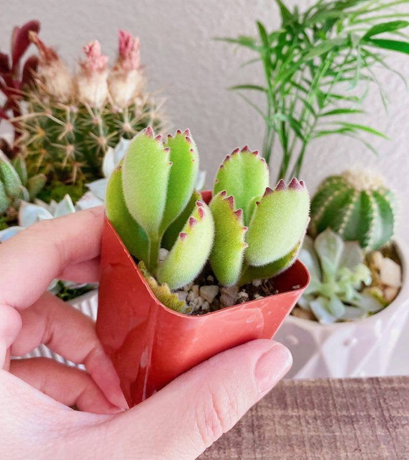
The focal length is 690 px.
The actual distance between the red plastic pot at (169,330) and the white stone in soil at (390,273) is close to 0.19m.
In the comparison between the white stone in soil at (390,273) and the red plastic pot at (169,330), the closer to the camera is the red plastic pot.
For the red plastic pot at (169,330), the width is 0.06m.
